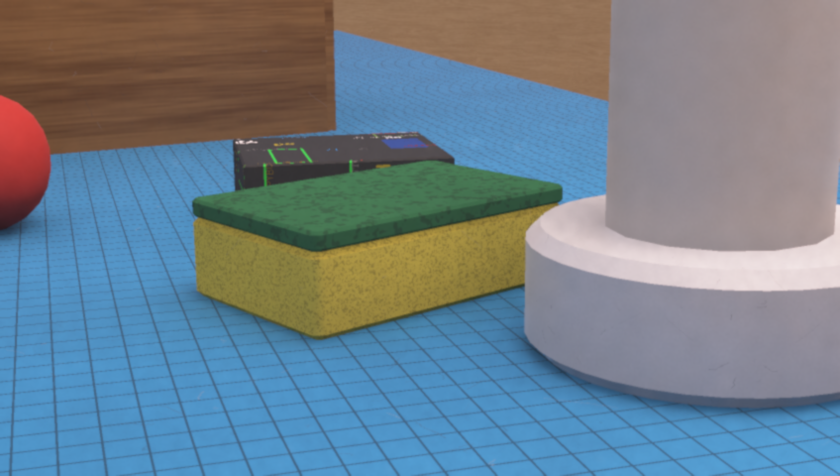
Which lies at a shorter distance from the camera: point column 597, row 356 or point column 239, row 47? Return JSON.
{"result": "point column 597, row 356"}
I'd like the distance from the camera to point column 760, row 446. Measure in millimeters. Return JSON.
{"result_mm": 274}
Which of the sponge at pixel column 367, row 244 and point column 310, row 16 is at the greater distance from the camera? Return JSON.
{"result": "point column 310, row 16"}
